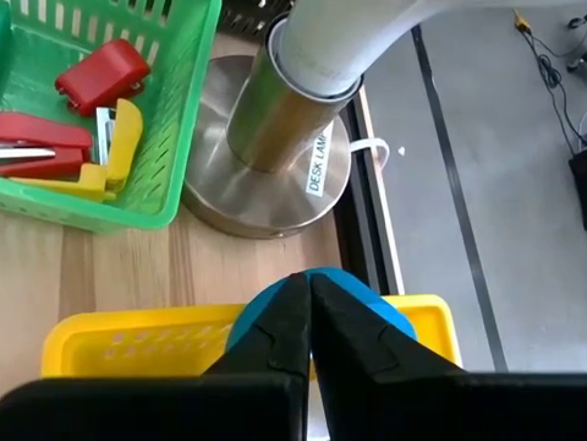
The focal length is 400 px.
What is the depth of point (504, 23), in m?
2.60
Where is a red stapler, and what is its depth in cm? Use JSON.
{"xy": [103, 80], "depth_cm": 17.3}
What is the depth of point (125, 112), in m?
0.17
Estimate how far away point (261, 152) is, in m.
0.18
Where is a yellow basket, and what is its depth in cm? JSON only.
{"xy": [165, 342], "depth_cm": 12.1}
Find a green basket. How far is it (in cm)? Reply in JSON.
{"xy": [62, 28], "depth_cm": 18.3}
